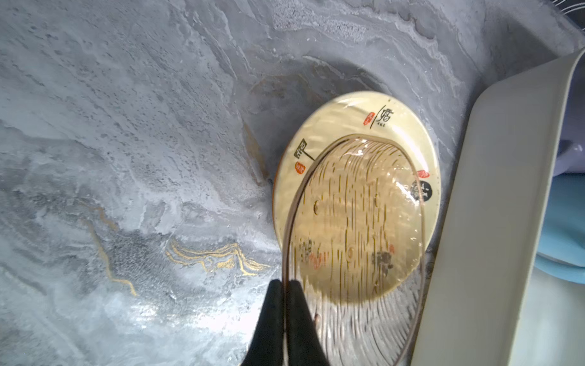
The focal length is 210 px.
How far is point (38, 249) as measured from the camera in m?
0.135

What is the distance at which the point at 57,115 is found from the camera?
133 mm

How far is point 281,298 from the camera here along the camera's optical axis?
89 mm

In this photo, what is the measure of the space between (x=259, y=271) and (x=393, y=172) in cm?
13.6

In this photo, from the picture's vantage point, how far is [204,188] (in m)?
0.164

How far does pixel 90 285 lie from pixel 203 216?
0.270ft

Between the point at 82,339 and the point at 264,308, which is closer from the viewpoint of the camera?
the point at 264,308

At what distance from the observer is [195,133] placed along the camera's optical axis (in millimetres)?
159

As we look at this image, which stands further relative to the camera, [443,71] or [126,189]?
[443,71]

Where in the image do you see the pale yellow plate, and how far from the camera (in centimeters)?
(343,124), 16.3 centimeters

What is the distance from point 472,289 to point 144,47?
31.4 cm

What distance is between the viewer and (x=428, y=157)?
0.187 metres

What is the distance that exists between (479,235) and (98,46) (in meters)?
0.328

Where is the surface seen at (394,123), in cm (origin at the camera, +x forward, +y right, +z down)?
(17.6, 8.4, -4.6)

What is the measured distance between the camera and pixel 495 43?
25.1cm

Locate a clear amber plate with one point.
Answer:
(354, 300)

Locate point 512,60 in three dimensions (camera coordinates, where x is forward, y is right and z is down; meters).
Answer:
(0.261, 0.269, -0.141)

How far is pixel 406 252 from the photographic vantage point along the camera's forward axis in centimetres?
18.9

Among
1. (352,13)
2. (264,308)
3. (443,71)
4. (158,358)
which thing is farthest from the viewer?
(443,71)
